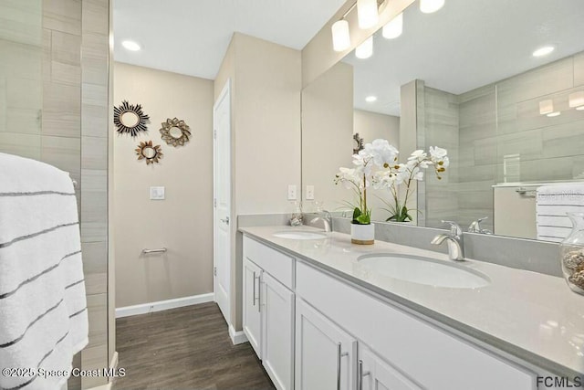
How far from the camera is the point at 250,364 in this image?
1696 millimetres

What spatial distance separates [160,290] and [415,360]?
2.59m

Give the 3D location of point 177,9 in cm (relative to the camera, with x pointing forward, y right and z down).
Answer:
(173, -79, -128)

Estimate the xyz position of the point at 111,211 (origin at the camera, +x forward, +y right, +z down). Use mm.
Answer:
(1550, -1119, 102)

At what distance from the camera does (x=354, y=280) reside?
2.55ft

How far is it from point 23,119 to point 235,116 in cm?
118

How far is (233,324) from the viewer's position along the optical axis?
2.00 meters

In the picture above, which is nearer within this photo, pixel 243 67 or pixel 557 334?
pixel 557 334

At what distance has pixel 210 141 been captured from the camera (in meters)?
2.76

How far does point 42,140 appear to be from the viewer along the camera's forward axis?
52.9 inches

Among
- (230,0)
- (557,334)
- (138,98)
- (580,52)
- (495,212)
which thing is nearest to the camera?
(557,334)

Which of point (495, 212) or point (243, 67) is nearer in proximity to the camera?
point (495, 212)

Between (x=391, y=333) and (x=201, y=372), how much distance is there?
1.52 meters

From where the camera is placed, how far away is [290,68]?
2186mm

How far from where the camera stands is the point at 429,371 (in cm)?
55

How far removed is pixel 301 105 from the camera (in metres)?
2.20

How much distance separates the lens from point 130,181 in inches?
95.5

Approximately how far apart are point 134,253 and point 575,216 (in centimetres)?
294

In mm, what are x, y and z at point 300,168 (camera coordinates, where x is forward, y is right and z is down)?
(2193, 76, -233)

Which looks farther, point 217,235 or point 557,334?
point 217,235

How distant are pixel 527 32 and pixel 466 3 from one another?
0.29 meters

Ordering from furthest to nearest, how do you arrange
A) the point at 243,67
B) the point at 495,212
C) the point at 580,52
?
the point at 243,67 > the point at 495,212 > the point at 580,52

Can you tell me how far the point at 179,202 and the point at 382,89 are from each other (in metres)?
2.19
